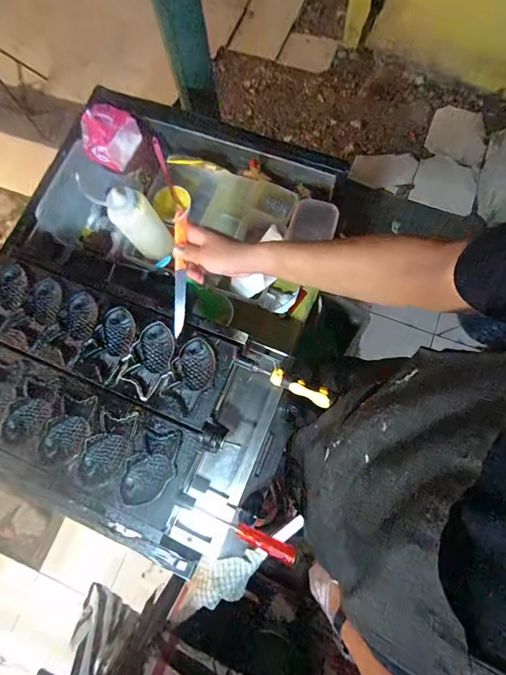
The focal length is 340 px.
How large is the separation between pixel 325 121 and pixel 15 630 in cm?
257.8

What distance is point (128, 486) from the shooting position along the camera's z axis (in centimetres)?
54.2

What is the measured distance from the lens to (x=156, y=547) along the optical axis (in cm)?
54.2

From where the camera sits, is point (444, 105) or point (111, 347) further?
point (444, 105)

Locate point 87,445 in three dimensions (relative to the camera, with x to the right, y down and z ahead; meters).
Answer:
(-0.272, 0.177, 0.560)

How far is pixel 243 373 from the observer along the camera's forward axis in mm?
630

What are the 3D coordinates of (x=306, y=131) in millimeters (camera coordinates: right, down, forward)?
(264, -1010, 1671)

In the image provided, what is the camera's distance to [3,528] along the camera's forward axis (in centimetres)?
137.1

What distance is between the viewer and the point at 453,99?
1.675m

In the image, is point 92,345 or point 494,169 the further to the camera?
point 494,169

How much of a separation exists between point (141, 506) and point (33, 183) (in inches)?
80.40

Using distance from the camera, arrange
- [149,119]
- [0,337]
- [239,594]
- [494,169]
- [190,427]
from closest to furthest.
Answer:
[190,427]
[0,337]
[239,594]
[149,119]
[494,169]

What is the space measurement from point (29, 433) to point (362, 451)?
0.536 m

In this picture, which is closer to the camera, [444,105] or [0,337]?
[0,337]

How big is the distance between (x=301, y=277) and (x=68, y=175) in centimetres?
63.9

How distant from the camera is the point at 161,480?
0.543m

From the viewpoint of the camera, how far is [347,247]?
1.500 feet

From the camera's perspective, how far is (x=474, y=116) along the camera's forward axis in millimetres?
1662

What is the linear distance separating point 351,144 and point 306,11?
35.54 inches

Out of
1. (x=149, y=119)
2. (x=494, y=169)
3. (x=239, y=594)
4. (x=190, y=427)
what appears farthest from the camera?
(x=494, y=169)

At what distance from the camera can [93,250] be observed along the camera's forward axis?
0.788m

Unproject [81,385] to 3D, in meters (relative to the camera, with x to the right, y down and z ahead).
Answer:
(-0.292, 0.082, 0.582)

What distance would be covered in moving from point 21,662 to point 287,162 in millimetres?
1935
